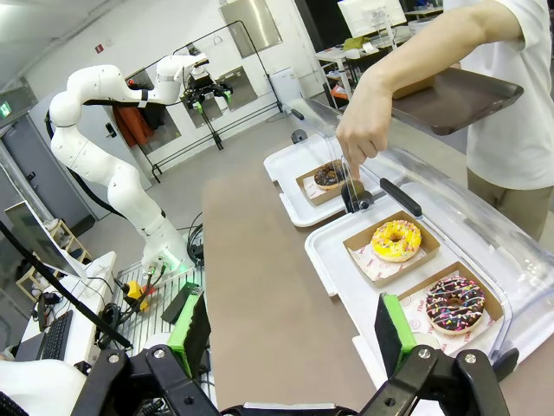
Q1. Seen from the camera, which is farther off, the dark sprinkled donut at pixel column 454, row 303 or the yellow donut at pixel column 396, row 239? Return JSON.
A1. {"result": "yellow donut"}

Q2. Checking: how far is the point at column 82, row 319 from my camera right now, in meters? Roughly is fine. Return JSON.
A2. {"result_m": 0.94}

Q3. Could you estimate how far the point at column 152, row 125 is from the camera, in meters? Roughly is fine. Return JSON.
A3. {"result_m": 3.85}

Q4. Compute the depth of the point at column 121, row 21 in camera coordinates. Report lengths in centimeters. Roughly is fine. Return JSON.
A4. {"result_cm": 307}

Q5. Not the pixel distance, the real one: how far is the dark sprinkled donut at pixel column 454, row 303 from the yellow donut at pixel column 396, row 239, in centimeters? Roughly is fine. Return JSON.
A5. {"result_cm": 20}

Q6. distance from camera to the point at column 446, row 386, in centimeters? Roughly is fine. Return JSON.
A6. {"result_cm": 9}

